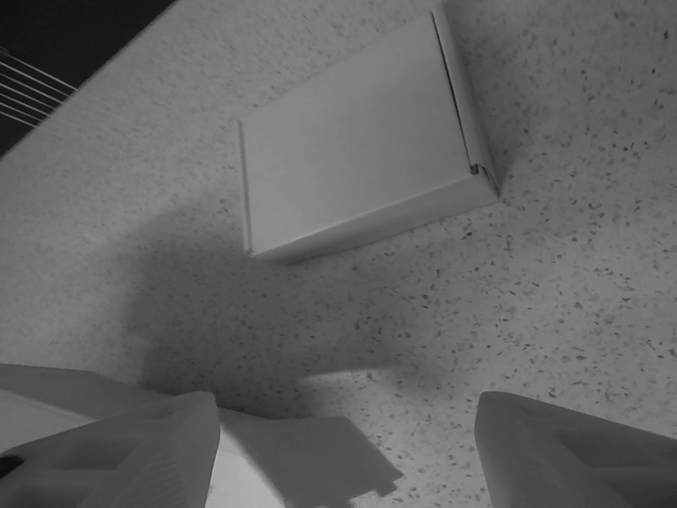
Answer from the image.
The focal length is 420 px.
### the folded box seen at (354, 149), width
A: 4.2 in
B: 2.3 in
A: 4.2 in

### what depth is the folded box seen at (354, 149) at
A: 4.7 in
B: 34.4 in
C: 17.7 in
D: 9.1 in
D: 9.1 in

